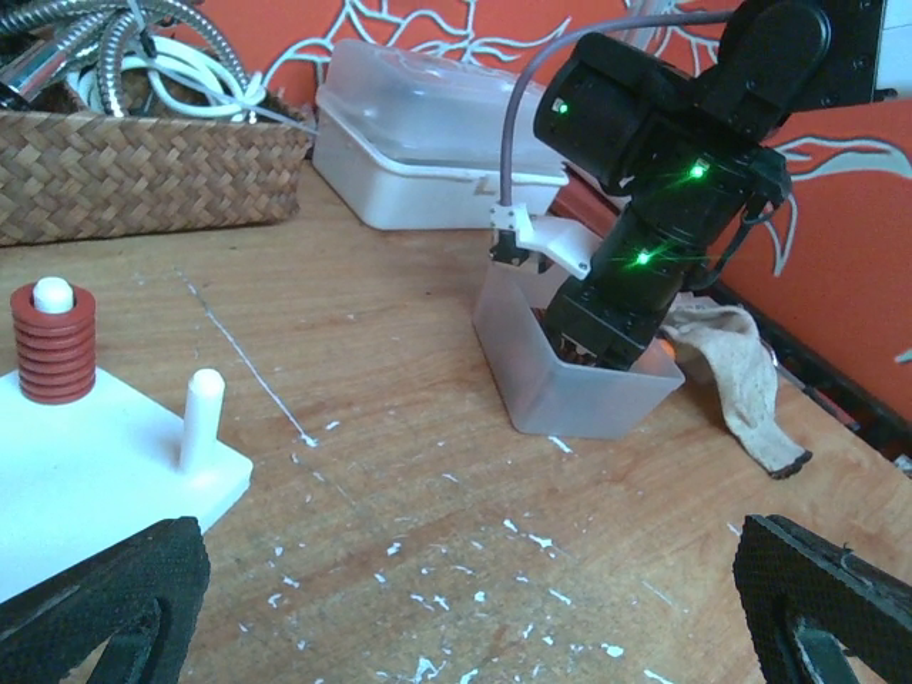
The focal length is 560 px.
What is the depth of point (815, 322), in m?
0.679
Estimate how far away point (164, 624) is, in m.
0.084
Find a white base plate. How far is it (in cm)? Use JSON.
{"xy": [90, 476], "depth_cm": 23.7}
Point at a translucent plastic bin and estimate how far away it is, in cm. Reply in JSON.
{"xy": [556, 398], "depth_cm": 36.1}
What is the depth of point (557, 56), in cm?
76.3
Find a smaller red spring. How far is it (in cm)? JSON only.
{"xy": [54, 342], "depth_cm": 23.5}
